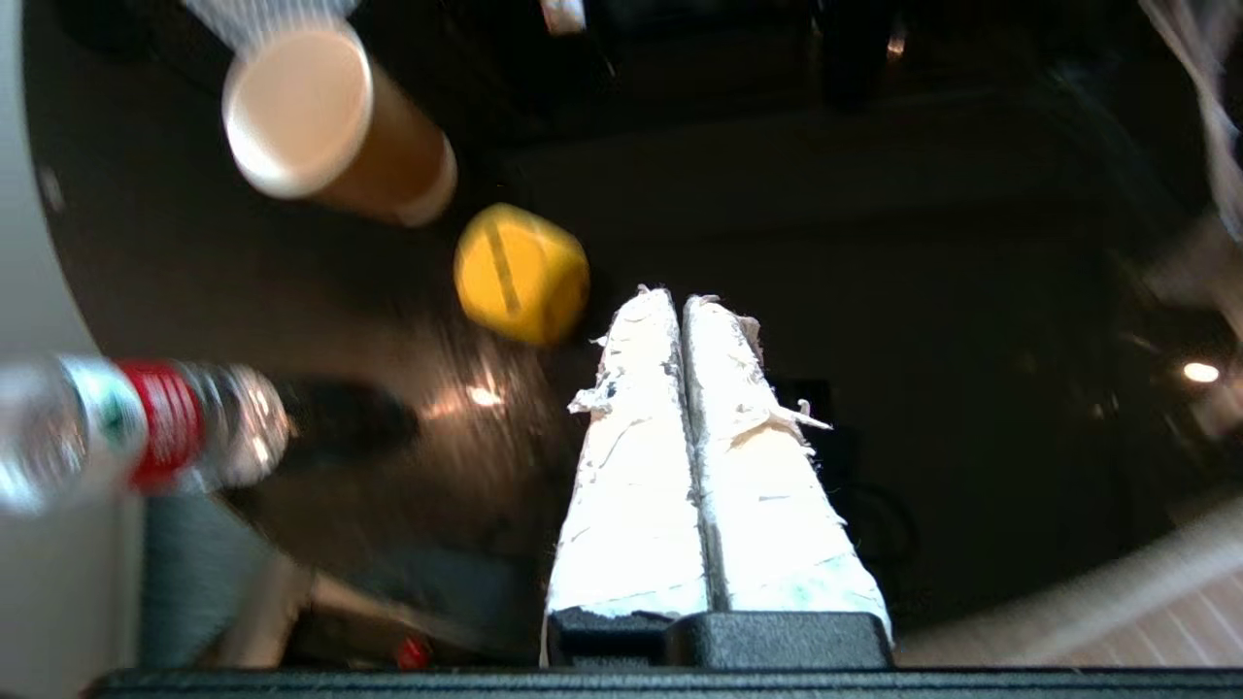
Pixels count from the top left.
The yellow die is where the bottle has to end up. Which way does it move, left or right?
(a) left
(b) right
(b)

If the robot picked up the bottle and carried it over to the yellow die, would it move up or down in the image?
(a) up
(b) down
(a)

Is the yellow die narrow enough to be grasped by fingers that can open only to 5 cm?
(a) Yes
(b) No
(b)

